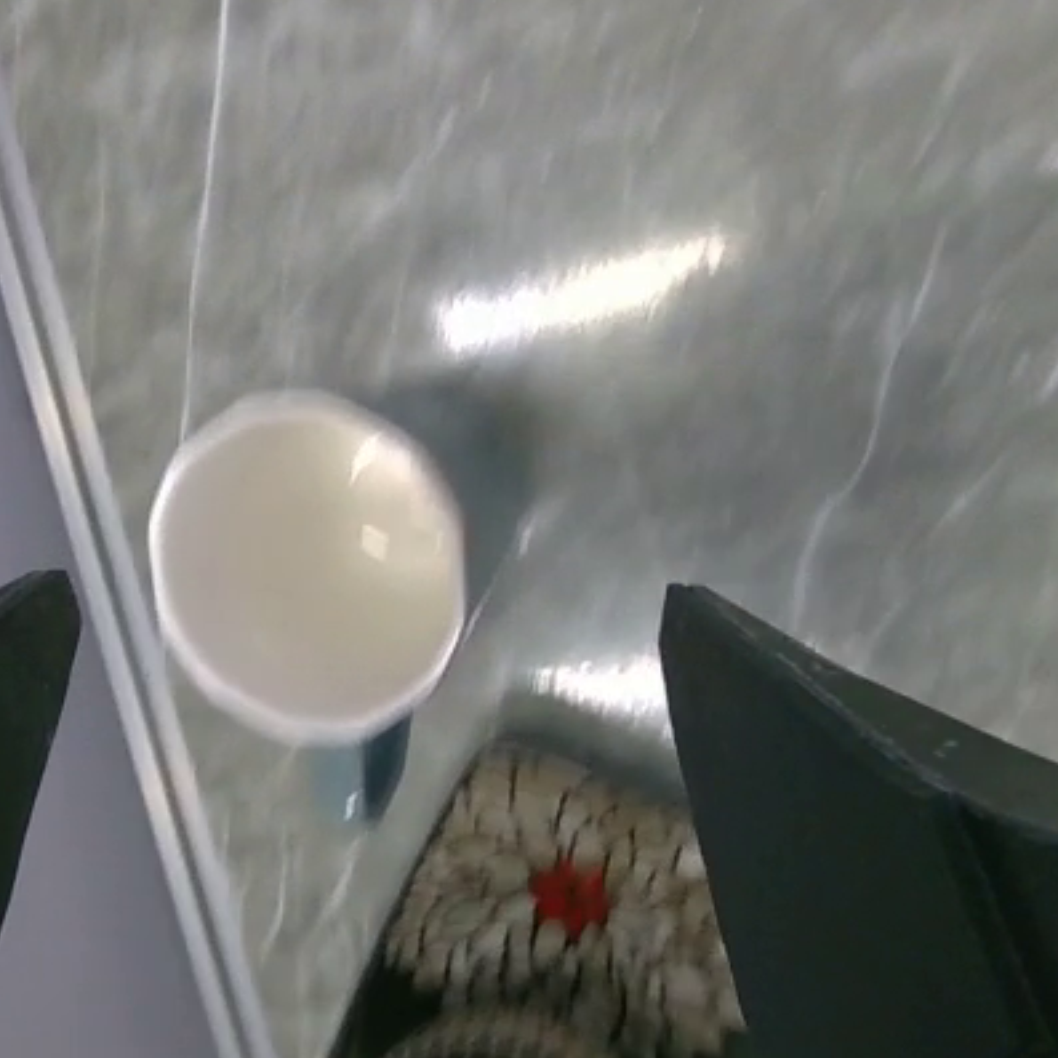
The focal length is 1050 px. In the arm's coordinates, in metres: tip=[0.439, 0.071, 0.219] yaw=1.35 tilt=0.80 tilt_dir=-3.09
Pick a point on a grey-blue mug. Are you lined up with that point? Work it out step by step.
Grey-blue mug: at (310, 566)
Going straight down, the gripper lands at: (560, 464)
Offset right in the picture ≈ -0.059 m
Offset up in the picture ≈ -0.024 m
Picture right, in the arm's axes = (cos(yaw), sin(yaw)) = (cos(1.35), sin(1.35)) = (0.219, 0.976)
Picture up, in the arm's axes = (-sin(yaw), cos(yaw)) = (-0.976, 0.219)
Move = offset right * picture right + offset up * picture up = -0.059 * (0.219, 0.976) + (-0.024) * (-0.976, 0.219) = (0.011, -0.063) m
Target = tip + move = (0.439, 0.071) + (0.011, -0.063) = (0.450, 0.008) m
Distance to move = sqrt(0.011^2 + (-0.063)^2) = 0.064 m
Lined up (within 0.02 m)? 0.064 >= 0.02, so no
